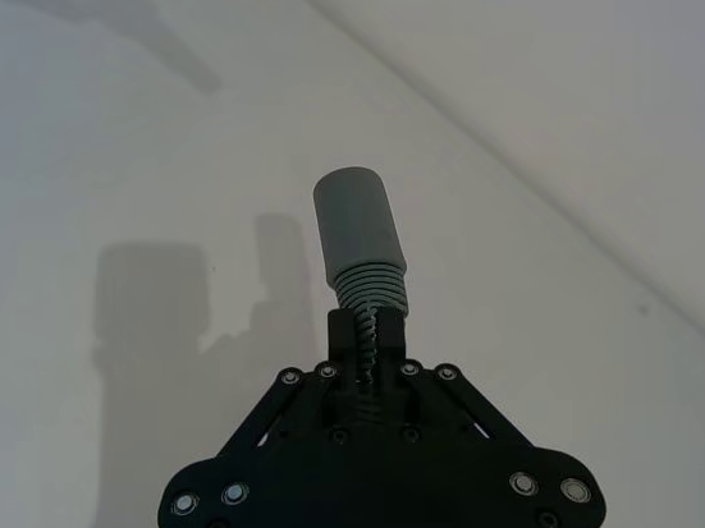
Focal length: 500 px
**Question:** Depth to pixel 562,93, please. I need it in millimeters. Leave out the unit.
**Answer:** 412

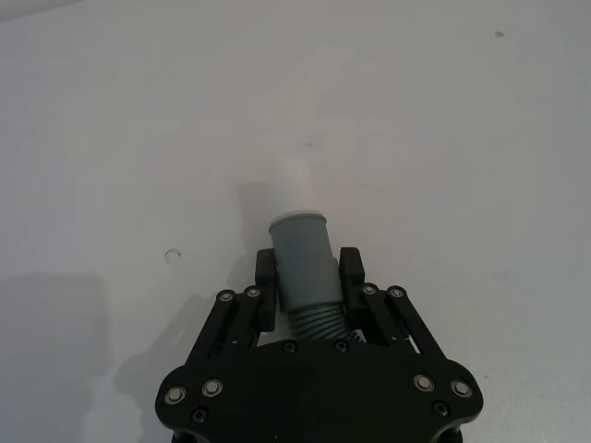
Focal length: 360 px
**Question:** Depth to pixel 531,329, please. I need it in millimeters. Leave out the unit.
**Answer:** 167

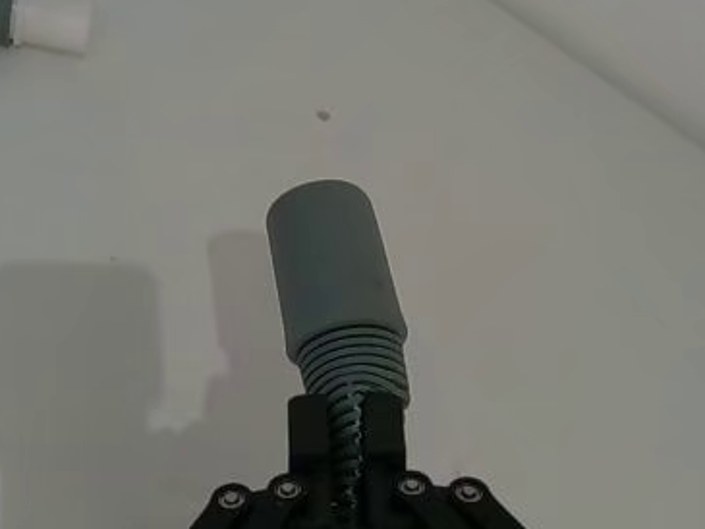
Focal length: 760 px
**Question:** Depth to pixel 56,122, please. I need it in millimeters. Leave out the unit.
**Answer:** 298

